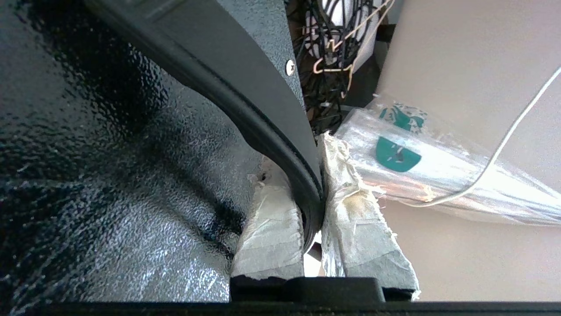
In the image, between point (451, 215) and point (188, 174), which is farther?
point (451, 215)

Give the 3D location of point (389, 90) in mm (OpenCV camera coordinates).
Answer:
(244, -155, 628)

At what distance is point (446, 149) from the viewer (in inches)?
20.05

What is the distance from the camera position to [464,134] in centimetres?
55.5

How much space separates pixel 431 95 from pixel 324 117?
24.3 centimetres

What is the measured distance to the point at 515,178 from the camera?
490 mm

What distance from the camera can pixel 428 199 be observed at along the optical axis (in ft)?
1.667

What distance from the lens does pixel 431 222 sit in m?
0.557

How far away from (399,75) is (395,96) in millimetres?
46

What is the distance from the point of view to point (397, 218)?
58.0 cm

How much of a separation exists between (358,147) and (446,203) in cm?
19.4

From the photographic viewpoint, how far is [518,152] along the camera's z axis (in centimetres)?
51.1

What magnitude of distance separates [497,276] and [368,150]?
32.3 centimetres

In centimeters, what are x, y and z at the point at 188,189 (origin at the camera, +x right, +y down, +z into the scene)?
(-6.0, 1.9, 18.6)

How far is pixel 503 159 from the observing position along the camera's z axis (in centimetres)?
51.2

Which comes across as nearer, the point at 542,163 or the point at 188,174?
the point at 188,174

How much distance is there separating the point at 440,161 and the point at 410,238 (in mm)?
172

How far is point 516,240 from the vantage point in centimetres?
50.3

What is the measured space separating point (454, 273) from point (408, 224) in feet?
0.375

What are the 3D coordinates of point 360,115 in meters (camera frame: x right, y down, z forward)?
(0.152, -0.085, 0.539)
